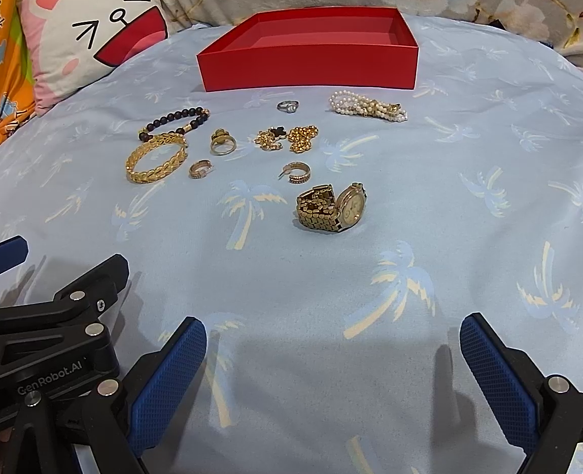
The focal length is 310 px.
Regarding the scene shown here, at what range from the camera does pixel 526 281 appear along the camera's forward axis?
0.420 ft

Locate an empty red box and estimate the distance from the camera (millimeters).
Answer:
(307, 64), 290 millimeters

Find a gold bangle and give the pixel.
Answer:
(156,159)

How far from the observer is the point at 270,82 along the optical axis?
0.31 m

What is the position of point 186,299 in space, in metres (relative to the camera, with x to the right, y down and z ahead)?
(-0.053, 0.031, 0.151)

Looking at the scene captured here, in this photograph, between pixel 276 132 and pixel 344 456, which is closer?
pixel 344 456

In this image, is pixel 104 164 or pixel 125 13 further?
pixel 125 13

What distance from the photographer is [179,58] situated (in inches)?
18.52

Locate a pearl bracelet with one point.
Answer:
(368,107)

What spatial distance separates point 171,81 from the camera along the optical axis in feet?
1.28

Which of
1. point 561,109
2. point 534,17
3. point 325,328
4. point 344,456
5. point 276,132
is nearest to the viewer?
point 344,456

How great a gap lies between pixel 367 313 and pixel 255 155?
0.15 metres

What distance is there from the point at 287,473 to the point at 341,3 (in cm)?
72.5

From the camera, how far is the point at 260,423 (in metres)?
0.11

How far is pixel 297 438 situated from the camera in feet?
0.34

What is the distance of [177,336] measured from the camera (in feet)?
0.33

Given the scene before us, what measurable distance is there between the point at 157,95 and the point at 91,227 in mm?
242

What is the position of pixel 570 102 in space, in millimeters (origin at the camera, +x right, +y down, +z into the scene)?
(384, -193, 278)

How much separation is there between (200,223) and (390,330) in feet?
0.41

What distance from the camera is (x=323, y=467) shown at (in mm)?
93

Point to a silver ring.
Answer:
(288,106)

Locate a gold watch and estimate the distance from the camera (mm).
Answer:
(333, 207), 164 mm
